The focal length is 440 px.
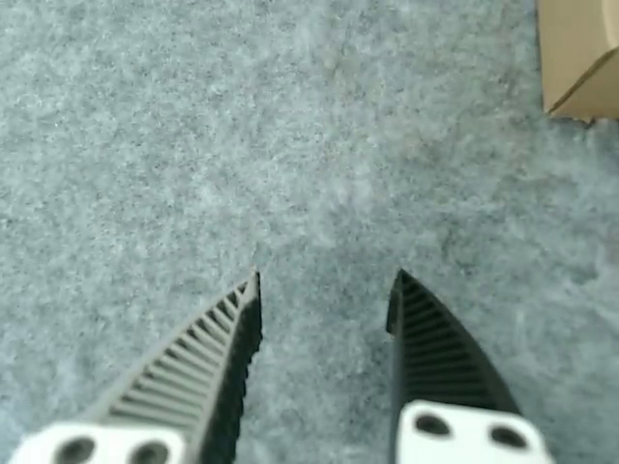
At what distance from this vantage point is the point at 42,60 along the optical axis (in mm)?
189

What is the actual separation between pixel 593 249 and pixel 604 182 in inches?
0.96

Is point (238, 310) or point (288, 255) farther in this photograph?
point (288, 255)

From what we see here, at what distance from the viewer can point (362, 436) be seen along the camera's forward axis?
0.472ft

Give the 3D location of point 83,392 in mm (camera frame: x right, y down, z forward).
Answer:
(-81, 58, 157)

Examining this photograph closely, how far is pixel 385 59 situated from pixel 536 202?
7.7 cm

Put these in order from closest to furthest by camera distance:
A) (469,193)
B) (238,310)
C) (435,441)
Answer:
(435,441)
(238,310)
(469,193)

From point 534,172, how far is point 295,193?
0.280ft

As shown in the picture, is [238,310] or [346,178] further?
[346,178]

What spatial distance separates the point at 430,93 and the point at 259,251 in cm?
8.8

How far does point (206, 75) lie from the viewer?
179mm

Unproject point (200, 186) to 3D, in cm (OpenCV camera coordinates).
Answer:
(-4.2, -1.7, 16.8)

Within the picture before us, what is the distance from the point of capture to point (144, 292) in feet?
0.532

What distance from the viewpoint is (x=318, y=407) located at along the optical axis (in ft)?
0.487

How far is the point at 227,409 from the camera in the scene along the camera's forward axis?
0.091 metres

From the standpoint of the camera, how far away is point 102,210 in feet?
0.561

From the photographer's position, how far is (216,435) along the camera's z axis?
0.081m

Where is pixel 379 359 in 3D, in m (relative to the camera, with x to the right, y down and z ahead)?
(0.024, 0.044, 0.148)

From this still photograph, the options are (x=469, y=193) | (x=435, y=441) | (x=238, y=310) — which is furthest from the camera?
(x=469, y=193)

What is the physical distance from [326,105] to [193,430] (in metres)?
0.127

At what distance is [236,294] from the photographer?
120mm

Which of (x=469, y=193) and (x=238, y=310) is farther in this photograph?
(x=469, y=193)

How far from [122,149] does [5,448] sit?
120mm
